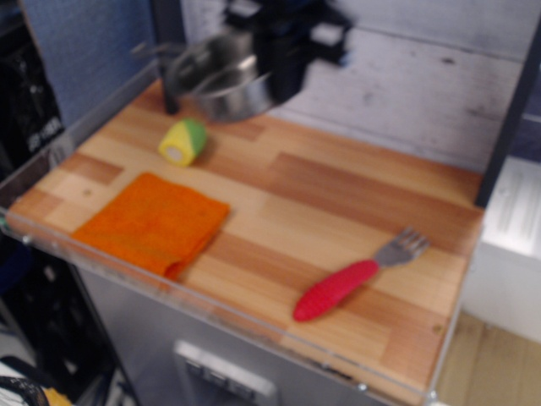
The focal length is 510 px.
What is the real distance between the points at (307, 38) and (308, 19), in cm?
2.1
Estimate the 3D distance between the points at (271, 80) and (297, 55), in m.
0.039
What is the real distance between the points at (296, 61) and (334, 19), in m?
0.038
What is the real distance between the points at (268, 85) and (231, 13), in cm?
5.4
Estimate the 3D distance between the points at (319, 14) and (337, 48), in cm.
2.3
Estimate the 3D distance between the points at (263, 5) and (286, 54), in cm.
3.3
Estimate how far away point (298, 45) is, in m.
0.324
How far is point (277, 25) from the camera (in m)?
0.339
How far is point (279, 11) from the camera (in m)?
0.314
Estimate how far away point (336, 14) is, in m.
0.308
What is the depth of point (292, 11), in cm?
31.2
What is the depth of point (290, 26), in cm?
32.3
